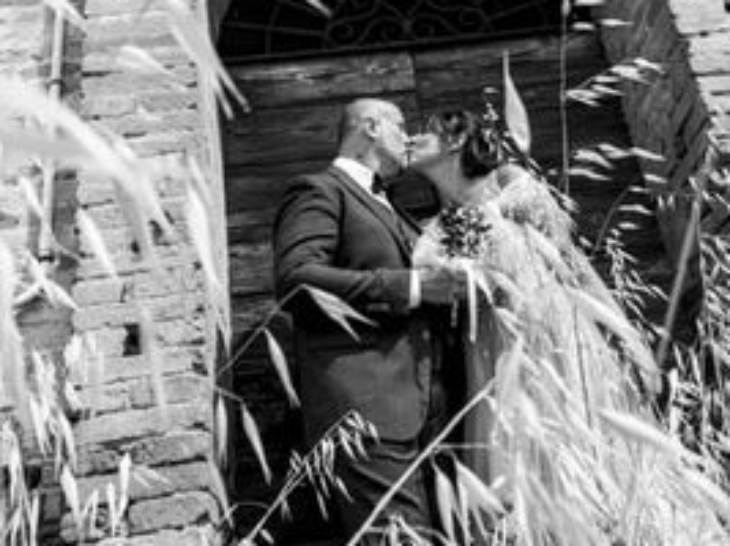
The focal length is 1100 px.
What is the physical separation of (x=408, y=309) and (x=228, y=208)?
51.7 inches

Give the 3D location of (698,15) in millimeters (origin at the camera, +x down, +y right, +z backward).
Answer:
(-875, 1133, -3635)

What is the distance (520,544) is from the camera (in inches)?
63.8

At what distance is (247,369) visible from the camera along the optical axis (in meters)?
3.72

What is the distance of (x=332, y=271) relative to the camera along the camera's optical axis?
292 cm

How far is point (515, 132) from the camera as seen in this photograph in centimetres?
173

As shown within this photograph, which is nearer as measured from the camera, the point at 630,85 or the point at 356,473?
the point at 356,473

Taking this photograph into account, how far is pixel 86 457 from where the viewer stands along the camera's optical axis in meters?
2.95

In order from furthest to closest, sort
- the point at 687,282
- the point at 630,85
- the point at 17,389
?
1. the point at 630,85
2. the point at 687,282
3. the point at 17,389

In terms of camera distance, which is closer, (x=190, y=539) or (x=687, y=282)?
(x=190, y=539)

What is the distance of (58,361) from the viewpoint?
3.26 meters

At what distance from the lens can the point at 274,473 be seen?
343 cm

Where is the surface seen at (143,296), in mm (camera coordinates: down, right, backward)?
(58, -618, -3137)

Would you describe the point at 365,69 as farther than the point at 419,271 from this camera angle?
Yes

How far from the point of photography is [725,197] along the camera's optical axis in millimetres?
3389

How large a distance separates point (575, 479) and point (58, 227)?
7.33ft

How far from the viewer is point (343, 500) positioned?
9.35 ft

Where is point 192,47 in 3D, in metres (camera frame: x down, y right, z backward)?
(-0.27, -0.20, -1.28)

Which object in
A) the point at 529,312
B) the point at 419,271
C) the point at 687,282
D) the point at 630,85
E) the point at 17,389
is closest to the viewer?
the point at 17,389

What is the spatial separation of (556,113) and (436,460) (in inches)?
70.1

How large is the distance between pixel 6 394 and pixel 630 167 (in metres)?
3.24

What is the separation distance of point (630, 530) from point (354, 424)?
45.0 inches

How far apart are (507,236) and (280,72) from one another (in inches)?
102
